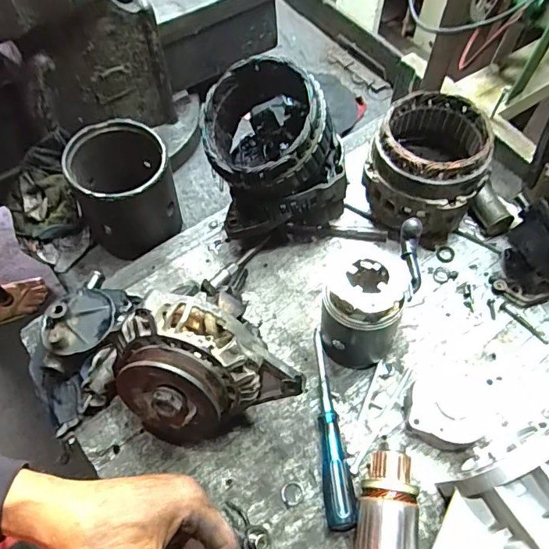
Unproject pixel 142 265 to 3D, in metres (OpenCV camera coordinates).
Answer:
(-0.160, -0.009, 0.556)

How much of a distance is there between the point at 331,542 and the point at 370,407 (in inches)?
5.24

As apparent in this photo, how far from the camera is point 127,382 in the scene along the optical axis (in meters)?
0.38

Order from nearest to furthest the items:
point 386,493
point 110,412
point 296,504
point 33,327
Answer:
point 386,493 < point 296,504 < point 110,412 < point 33,327

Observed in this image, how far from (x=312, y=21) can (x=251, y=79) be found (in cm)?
39.5

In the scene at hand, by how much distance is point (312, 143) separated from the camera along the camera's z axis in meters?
0.45

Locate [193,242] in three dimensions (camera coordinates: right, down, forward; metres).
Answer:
(-0.101, -0.037, 0.574)

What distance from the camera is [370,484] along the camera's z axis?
37.3cm

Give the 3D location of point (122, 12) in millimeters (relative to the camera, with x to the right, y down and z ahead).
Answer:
(-164, -281, 529)

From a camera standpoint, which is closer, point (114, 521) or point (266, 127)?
point (114, 521)

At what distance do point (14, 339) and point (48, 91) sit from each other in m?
1.16

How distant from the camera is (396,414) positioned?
44.7 cm

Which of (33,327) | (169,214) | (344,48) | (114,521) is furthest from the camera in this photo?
(344,48)

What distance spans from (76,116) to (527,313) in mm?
580

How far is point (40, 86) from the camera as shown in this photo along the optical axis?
52.1cm

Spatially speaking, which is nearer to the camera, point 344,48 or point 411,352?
point 411,352

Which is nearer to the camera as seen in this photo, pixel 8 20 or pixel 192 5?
pixel 8 20

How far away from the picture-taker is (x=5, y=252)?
1.64 meters

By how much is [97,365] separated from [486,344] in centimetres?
41.0

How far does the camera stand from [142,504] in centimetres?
28.0

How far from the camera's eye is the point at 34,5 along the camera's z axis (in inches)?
18.20

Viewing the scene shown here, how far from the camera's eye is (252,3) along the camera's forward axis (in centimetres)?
65.0

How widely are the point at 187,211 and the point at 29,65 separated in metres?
0.23
